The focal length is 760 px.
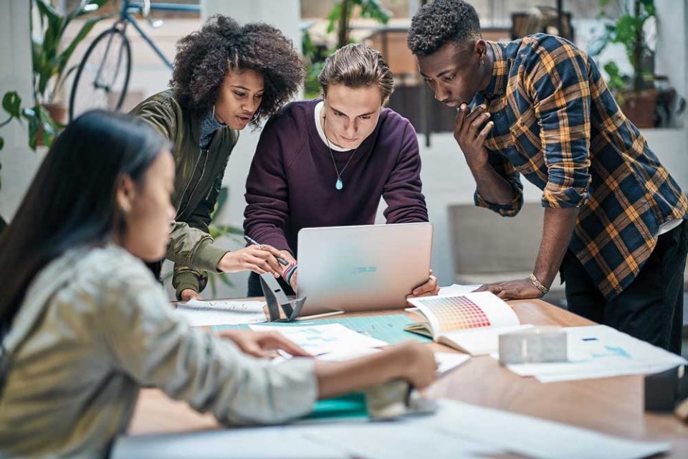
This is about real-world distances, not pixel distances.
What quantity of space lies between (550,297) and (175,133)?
2.55 meters

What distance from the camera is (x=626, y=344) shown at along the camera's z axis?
144 cm

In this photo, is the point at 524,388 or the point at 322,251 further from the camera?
the point at 322,251

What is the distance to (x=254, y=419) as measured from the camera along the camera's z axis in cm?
99

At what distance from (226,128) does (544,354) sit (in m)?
1.28

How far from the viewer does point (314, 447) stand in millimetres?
930

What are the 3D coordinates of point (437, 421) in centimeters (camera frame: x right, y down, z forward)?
(13, 27, 105)

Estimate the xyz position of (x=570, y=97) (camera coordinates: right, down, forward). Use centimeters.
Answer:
(54, -32, 181)

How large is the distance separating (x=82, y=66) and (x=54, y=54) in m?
0.24

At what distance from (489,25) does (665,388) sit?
4.48m

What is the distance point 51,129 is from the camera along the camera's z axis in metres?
3.26

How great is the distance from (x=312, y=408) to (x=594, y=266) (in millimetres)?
1172

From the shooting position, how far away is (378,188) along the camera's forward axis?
7.47 feet

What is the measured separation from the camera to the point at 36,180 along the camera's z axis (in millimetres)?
1013

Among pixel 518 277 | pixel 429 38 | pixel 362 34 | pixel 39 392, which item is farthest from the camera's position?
pixel 362 34

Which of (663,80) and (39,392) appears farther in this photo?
(663,80)

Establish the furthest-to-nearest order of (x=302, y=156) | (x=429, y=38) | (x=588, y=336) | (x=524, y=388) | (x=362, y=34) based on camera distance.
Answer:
(x=362, y=34) > (x=302, y=156) > (x=429, y=38) > (x=588, y=336) > (x=524, y=388)

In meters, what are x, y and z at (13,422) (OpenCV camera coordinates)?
(-0.39, 0.23, 0.89)

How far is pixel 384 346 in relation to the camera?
1485 millimetres

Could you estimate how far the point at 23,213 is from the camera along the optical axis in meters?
1.00

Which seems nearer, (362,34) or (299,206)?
(299,206)

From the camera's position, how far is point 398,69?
14.4 feet

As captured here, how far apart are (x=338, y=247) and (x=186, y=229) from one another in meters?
0.46
